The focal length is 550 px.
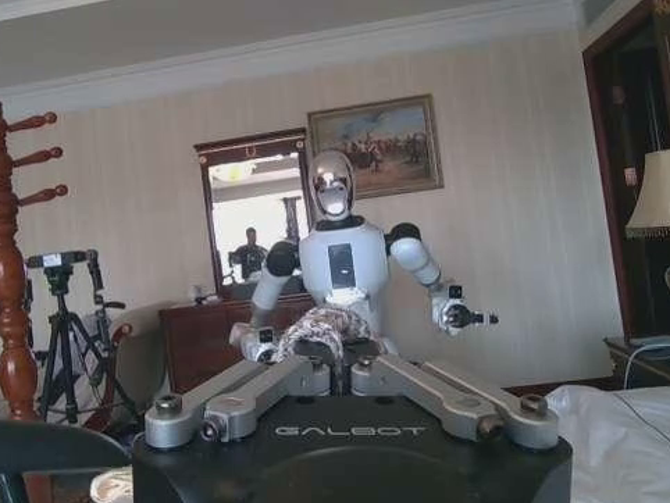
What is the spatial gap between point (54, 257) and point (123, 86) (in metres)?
2.001

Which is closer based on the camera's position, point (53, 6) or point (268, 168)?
point (53, 6)

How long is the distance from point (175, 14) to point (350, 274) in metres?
2.025

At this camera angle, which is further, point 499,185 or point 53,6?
point 499,185

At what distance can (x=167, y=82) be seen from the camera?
11.747 feet

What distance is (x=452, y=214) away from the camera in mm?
3488

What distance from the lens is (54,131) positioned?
3.642m

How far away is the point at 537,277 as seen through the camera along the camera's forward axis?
136.13 inches

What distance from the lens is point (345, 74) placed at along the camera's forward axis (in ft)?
11.509

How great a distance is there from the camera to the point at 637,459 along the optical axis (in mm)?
1089

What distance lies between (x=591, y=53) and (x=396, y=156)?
1.281 meters

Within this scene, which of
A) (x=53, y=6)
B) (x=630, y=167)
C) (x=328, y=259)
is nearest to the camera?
(x=328, y=259)

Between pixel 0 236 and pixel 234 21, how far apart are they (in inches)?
90.40

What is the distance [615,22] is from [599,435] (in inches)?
100.72

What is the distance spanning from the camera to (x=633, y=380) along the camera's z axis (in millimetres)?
2062

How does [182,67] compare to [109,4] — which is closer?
[109,4]

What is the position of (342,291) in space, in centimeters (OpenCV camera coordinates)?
(2.2, 12.3, 173.3)

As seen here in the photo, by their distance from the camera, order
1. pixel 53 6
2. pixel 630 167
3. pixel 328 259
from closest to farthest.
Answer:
pixel 328 259 → pixel 53 6 → pixel 630 167

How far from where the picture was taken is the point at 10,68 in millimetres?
3258

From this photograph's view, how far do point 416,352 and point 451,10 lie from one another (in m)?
2.180

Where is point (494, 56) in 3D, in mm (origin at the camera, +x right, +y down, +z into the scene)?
(1005, -1239, 3439)

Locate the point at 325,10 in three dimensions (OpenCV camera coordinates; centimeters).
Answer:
(-5.4, -142.7, 314.9)

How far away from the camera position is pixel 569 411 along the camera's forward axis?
148.3 centimetres
